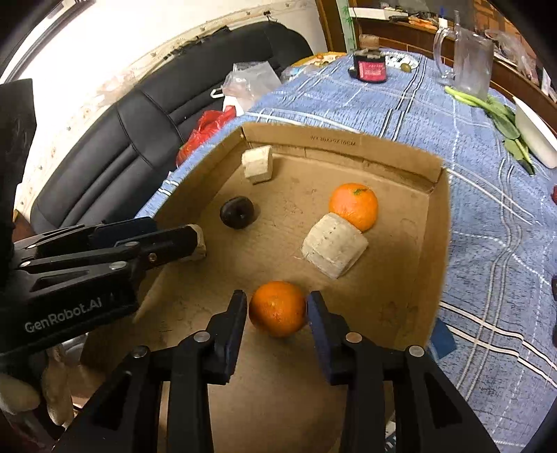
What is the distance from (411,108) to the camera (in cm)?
20.8

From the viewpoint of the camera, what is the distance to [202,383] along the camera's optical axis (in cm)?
5.3

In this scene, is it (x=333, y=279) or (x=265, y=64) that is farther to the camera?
(x=265, y=64)

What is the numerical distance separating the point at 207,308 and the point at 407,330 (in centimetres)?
13.7

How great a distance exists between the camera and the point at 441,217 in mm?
113

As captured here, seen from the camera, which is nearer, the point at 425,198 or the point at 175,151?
the point at 425,198

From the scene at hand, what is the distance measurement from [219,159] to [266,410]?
0.721ft

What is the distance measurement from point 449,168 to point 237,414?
28.2 cm

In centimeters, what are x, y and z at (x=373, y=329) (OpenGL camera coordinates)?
(6.2, -5.6, -11.6)

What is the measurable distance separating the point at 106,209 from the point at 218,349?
1046 millimetres

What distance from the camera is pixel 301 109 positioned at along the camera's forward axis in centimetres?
24.3

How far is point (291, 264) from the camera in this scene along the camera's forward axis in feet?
0.49

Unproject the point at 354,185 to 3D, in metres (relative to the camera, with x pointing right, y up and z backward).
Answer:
(0.054, 0.038, -0.137)

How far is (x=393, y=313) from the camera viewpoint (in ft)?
0.39

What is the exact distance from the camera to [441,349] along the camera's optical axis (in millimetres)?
97

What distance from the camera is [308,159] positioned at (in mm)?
200

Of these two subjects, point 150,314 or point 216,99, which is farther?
point 216,99
